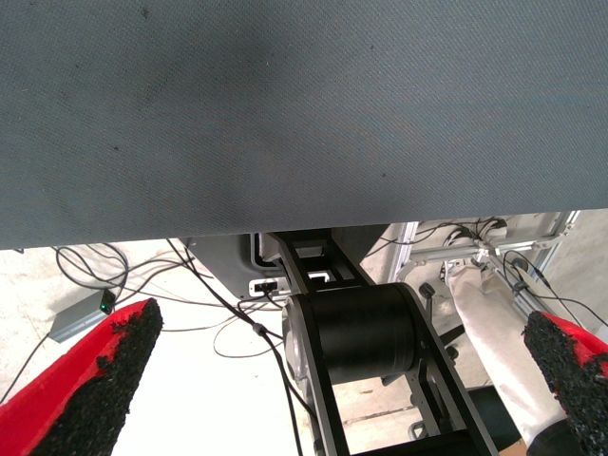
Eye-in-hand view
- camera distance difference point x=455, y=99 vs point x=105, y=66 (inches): 1.3
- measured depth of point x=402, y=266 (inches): 51.7
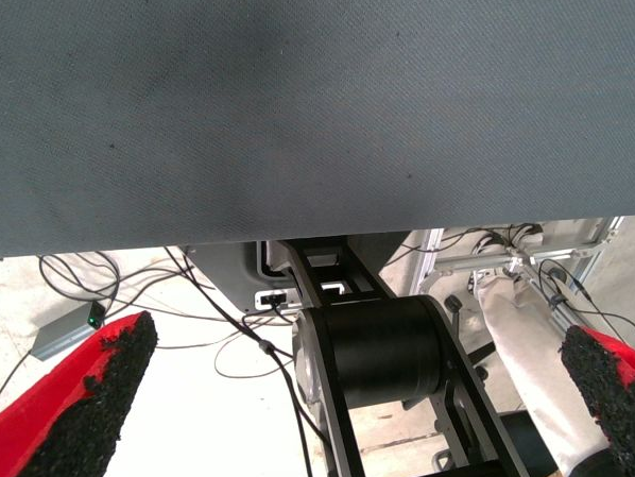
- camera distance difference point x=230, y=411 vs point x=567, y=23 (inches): 62.4
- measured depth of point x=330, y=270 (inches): 29.9
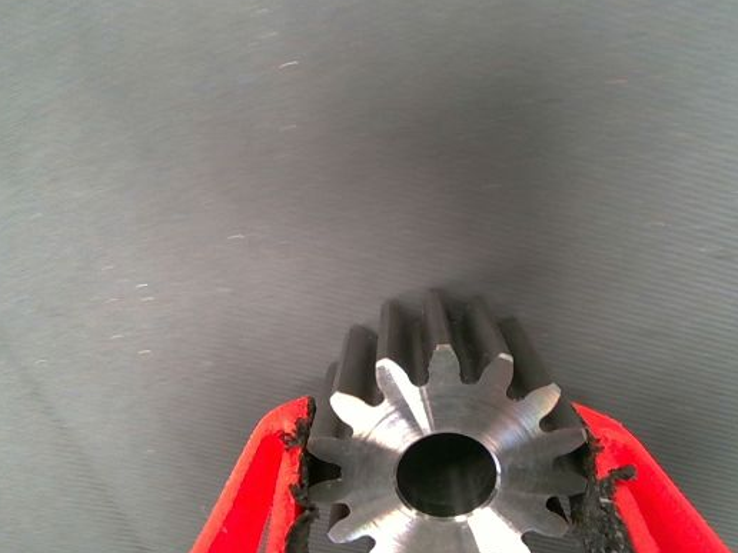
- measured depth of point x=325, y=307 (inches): 3.9
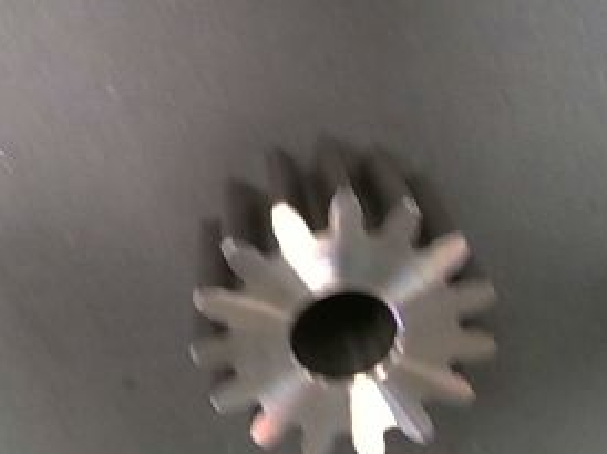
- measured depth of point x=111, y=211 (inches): 5.3
